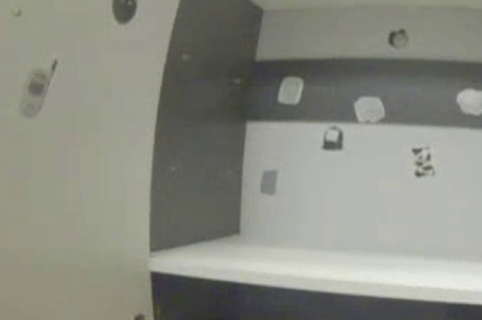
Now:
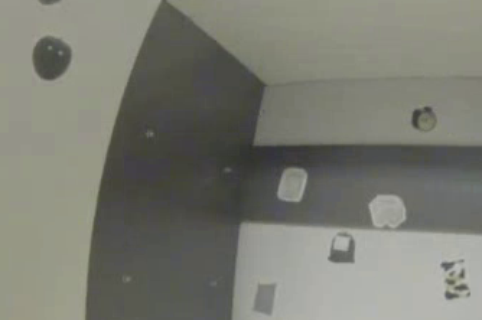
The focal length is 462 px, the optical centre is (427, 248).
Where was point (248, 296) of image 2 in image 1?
[255, 180]
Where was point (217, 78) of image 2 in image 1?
[226, 8]
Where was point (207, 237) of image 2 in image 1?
[221, 135]
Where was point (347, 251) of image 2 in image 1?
[336, 141]
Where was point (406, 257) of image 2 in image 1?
[384, 145]
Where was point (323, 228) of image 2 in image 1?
[317, 123]
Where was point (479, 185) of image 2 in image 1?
[442, 90]
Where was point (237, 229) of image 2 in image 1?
[244, 128]
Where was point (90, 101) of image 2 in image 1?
[151, 38]
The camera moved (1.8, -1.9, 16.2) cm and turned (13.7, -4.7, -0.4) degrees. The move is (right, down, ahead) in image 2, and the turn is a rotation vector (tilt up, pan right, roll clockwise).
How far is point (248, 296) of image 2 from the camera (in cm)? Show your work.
Match in image 1: (255, 180)
Lens distortion: too large to triangulate
Estimated depth ~ 58.0 cm
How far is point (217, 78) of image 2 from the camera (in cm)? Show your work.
Match in image 1: (226, 8)
Lens distortion: too large to triangulate
Estimated depth ~ 48.3 cm
